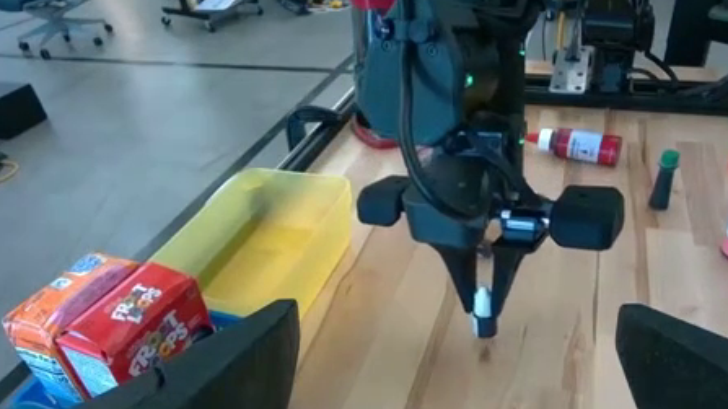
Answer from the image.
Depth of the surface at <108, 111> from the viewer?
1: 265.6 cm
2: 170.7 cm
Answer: 1: 265.6 cm
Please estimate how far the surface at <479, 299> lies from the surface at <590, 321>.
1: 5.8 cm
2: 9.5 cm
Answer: 2: 9.5 cm
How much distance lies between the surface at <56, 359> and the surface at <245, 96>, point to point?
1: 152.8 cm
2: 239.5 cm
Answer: 2: 239.5 cm
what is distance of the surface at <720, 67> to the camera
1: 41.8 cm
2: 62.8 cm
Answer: 2: 62.8 cm
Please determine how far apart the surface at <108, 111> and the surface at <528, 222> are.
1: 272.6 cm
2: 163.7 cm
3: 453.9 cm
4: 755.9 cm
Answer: 1: 272.6 cm
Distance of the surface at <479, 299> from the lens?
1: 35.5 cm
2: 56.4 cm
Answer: 1: 35.5 cm
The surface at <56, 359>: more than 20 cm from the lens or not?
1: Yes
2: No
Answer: 1: Yes
